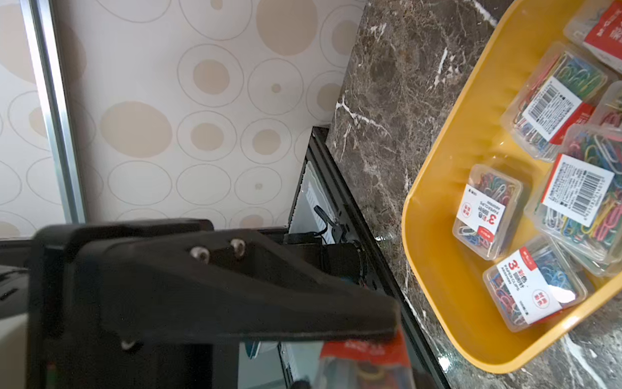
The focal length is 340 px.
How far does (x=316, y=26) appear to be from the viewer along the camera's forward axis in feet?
1.98

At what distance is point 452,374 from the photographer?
347mm

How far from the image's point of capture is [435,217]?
1.067 feet

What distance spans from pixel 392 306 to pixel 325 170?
1.868 feet

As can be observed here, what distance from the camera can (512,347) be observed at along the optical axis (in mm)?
235

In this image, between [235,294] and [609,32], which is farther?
[609,32]

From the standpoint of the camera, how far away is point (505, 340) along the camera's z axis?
24.7 cm

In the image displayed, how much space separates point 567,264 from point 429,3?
31.3 centimetres

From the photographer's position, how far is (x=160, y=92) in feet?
2.00

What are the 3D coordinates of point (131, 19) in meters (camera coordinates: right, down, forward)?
(-0.253, -0.235, 0.537)

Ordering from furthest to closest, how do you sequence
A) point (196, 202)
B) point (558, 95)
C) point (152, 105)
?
point (196, 202), point (152, 105), point (558, 95)

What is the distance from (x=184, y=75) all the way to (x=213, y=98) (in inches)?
2.23

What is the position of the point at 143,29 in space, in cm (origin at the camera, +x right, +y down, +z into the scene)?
(-24.2, -22.7, 54.8)

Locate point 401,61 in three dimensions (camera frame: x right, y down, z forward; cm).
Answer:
(12.2, -16.4, 43.9)

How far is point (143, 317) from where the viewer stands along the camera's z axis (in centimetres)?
9.6

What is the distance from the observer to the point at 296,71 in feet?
2.12

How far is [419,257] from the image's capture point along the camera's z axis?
0.31 meters

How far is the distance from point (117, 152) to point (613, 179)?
0.71 metres

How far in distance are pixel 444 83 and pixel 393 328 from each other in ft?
1.09

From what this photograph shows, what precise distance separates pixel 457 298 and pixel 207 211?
0.62 m

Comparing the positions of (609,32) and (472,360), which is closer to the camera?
(609,32)

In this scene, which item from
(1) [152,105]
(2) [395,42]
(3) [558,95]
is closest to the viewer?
(3) [558,95]

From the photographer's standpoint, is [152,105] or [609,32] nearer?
[609,32]
